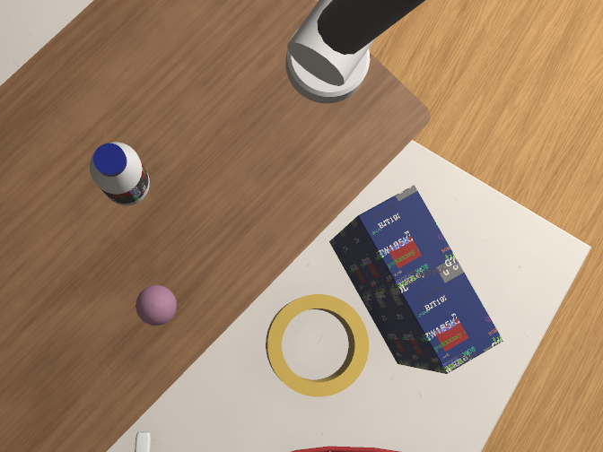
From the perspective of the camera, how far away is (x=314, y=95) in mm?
922

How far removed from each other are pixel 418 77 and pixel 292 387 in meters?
1.23

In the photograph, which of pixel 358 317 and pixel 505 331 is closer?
pixel 358 317

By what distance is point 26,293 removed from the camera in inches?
35.25

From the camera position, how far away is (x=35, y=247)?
2.960 feet

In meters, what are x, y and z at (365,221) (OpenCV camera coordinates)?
(0.055, -0.004, 0.719)

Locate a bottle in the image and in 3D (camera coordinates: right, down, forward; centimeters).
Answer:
(119, 173), at (-17.3, -5.0, 79.7)

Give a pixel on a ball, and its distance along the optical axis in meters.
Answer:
[156,305], 0.863 meters

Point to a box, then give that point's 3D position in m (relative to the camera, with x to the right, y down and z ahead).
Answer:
(415, 285), at (0.097, 0.051, 0.716)

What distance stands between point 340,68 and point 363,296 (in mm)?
243

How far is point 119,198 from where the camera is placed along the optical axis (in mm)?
866

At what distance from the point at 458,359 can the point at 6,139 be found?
0.54 m

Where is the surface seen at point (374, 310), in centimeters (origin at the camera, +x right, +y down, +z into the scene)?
(7.7, 8.9, 88.2)

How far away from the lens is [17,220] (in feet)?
2.97

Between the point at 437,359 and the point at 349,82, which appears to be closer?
the point at 437,359

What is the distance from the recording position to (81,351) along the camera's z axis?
2.929 ft

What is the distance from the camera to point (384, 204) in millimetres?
722

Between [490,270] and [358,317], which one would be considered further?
[490,270]

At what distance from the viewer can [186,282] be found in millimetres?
911

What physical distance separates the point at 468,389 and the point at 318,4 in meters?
0.44
